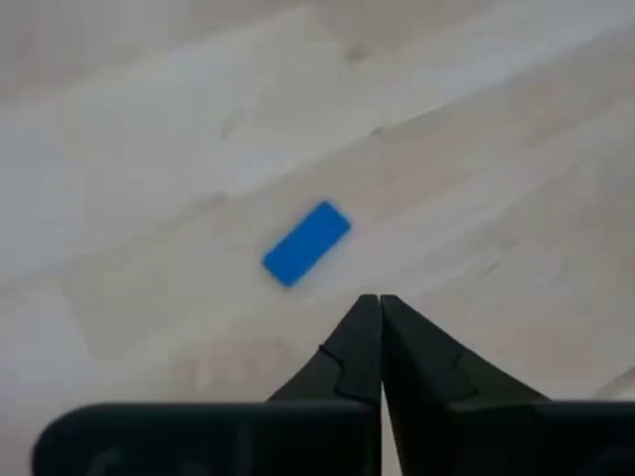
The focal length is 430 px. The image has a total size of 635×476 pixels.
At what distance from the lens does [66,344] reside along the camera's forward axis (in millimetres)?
206

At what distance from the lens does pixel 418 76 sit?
25.6 cm

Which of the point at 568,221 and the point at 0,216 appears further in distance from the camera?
the point at 568,221

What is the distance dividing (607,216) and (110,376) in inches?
11.54

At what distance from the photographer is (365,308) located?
0.314 ft

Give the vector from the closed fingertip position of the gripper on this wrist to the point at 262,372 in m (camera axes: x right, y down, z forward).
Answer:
(-0.043, 0.047, 0.105)

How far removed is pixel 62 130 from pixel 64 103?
15 mm

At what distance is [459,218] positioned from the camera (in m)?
0.242

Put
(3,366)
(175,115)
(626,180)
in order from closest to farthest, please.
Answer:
(3,366) < (175,115) < (626,180)

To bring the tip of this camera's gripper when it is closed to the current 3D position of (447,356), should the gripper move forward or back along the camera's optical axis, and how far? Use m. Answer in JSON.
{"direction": "back", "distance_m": 0.038}

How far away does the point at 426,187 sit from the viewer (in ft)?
0.798

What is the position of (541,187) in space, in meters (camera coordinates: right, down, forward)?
(0.137, -0.031, 0.253)

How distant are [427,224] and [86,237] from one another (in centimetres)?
17.7

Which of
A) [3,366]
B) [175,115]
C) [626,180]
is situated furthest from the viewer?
[626,180]

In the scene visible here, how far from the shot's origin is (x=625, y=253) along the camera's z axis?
25.2 centimetres

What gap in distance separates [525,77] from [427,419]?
26.7cm

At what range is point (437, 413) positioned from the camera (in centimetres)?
6.0

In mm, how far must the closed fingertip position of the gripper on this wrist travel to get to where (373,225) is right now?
130

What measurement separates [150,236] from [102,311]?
42 millimetres

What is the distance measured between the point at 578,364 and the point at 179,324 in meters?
0.220

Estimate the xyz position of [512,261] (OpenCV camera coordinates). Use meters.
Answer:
(0.113, 0.013, 0.242)

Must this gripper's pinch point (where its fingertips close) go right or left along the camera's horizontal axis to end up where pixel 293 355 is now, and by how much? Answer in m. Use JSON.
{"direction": "left", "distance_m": 0.028}

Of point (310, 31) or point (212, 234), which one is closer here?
point (212, 234)

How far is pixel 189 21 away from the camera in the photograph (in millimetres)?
244

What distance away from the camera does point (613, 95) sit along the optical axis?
10.75 inches

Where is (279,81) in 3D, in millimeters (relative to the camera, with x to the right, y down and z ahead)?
(-21, -89, 244)
